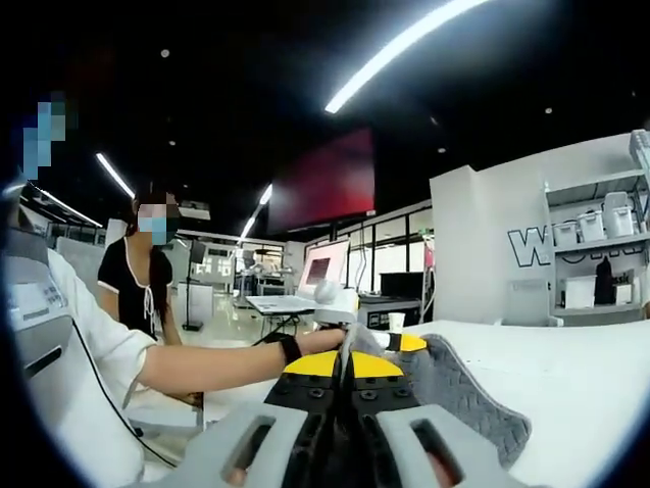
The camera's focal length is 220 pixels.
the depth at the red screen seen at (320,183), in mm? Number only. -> 825
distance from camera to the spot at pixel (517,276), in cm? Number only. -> 173.7
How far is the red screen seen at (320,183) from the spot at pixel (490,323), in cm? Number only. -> 246.8
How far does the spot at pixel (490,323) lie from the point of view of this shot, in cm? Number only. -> 183.7
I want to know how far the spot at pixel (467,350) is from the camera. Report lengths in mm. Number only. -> 492
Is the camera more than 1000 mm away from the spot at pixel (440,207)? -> yes
